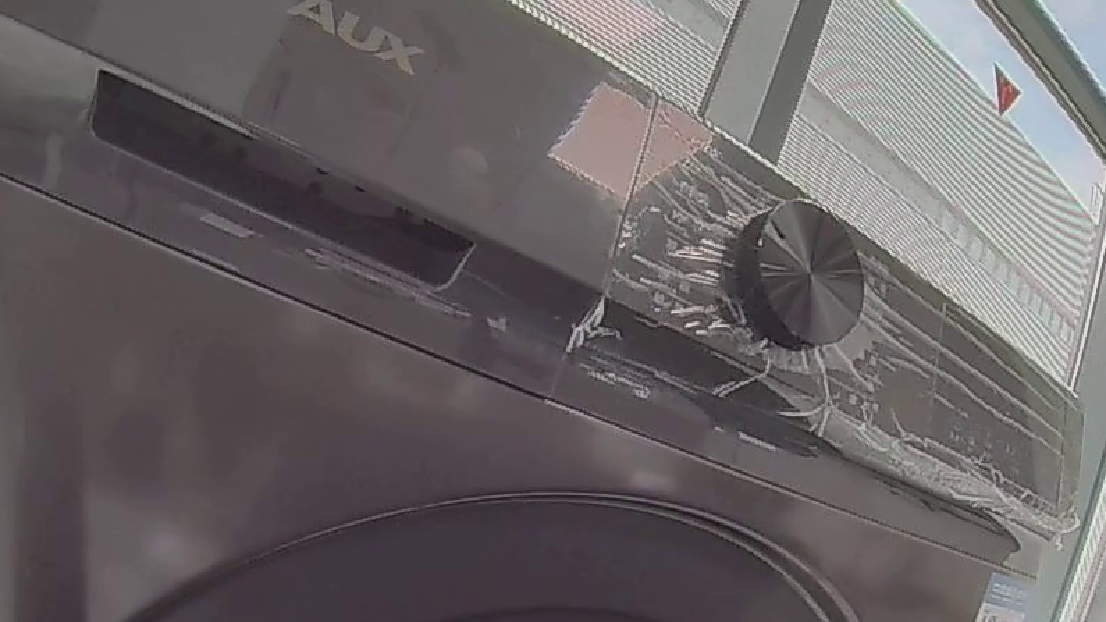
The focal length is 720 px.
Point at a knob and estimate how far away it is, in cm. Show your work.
Pixel: (793, 262)
Edges: (799, 199), (799, 348)
Apparent size = 348 − 199 = 149 px
Actual size ≈ 5.9 cm
Distance from the camera = focal length × actual size ÷ apparent size = 720 × 5.9 ÷ 149 = 28.5 cm
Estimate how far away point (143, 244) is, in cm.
18.4
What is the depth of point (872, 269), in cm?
31.5
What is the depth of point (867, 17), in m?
1.33
